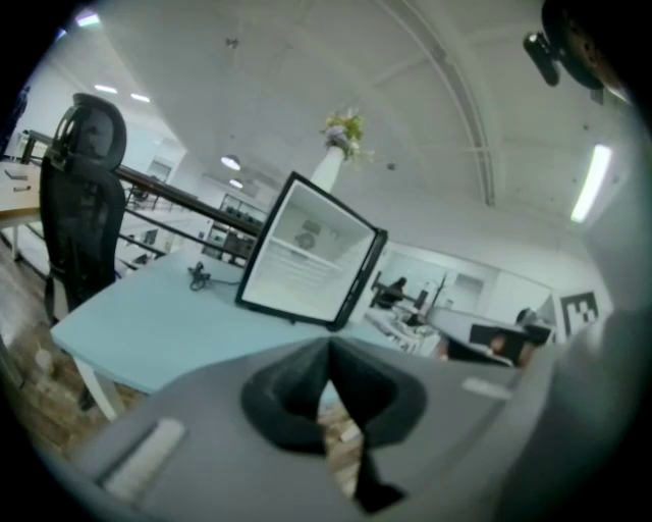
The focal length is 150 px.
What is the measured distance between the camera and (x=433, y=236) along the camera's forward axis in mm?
2813

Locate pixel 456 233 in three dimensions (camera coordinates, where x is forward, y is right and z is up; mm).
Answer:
(2463, 2539, 518)

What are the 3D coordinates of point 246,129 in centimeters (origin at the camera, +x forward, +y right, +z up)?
(253.4, -179.0, 287.7)

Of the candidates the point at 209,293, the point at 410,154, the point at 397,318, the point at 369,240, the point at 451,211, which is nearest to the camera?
the point at 209,293

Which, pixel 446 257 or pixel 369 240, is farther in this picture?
pixel 446 257

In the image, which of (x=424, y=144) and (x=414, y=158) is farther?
(x=414, y=158)

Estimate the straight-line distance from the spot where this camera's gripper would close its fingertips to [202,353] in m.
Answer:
0.309

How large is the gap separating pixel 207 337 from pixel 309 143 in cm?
349.7

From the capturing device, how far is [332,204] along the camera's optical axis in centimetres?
49.2

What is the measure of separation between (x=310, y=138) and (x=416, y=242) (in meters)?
3.056

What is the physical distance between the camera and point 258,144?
9.646 ft

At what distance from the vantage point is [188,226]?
12.097ft

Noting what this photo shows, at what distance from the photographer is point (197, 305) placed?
0.343 metres

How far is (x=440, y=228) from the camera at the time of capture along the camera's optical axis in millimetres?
2727

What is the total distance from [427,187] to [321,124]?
2522mm

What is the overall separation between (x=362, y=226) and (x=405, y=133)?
2653 millimetres

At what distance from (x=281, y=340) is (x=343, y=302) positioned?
288mm

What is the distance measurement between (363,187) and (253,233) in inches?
129.64

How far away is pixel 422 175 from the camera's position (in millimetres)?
2640

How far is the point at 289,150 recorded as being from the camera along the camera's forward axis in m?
2.976

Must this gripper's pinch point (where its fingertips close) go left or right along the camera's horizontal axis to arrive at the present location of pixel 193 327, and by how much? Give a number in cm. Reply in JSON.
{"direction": "left", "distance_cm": 31.6}

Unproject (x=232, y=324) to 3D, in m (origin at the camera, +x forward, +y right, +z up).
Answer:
(0.361, -0.257, -0.175)

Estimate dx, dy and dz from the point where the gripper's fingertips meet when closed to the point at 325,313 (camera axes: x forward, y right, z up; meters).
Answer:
(0.484, -0.015, -0.160)

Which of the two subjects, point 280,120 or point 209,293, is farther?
point 280,120

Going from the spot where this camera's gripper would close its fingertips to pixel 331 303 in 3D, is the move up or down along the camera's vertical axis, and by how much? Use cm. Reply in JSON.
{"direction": "down", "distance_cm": 12.7}

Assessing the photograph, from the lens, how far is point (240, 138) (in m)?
2.791

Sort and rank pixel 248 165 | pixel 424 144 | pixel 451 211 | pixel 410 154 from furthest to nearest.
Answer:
pixel 248 165 → pixel 451 211 → pixel 410 154 → pixel 424 144
